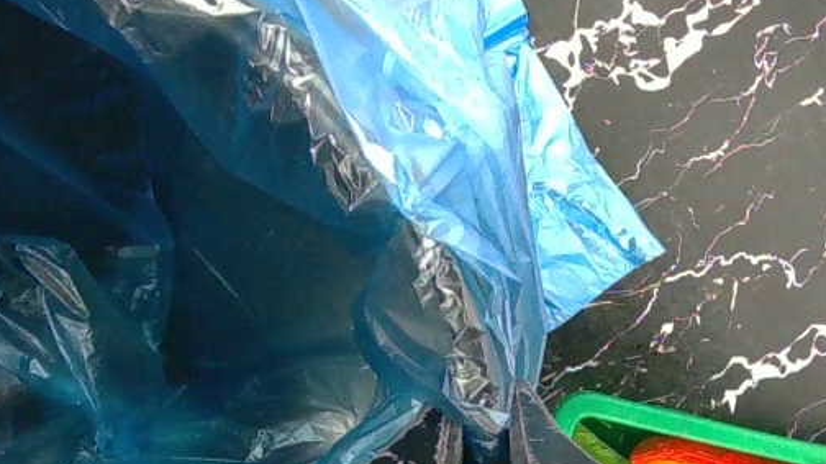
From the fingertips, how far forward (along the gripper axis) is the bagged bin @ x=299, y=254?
6.4 centimetres.
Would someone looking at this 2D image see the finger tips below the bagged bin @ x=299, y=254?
Yes.
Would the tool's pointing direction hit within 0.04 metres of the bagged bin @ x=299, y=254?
No.
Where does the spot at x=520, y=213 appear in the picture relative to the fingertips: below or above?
Above.
